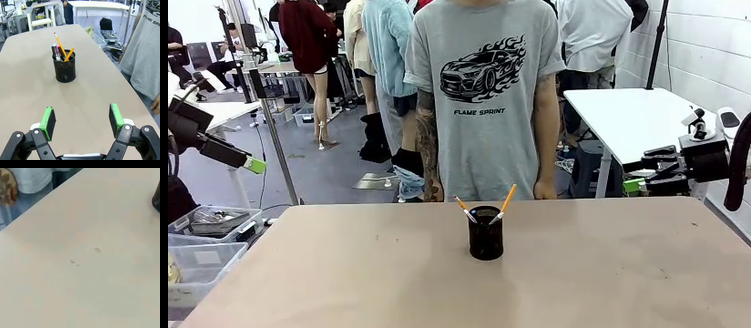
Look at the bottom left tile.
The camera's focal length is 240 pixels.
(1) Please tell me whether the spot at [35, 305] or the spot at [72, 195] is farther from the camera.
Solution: The spot at [72, 195]
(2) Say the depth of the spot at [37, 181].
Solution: 29.0 inches
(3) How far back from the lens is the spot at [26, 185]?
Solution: 28.8 inches
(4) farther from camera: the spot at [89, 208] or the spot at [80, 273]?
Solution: The spot at [89, 208]
